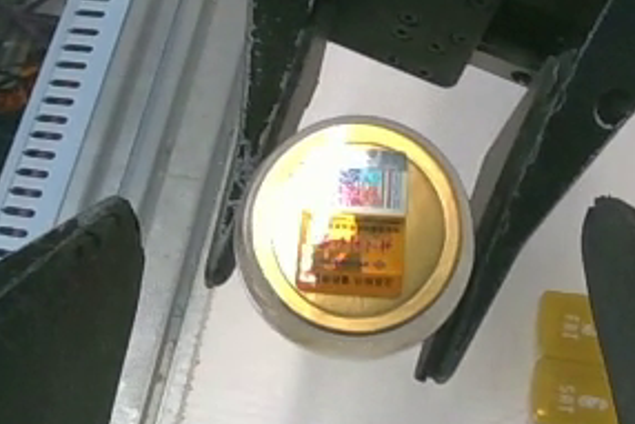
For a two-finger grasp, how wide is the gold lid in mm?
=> 40 mm
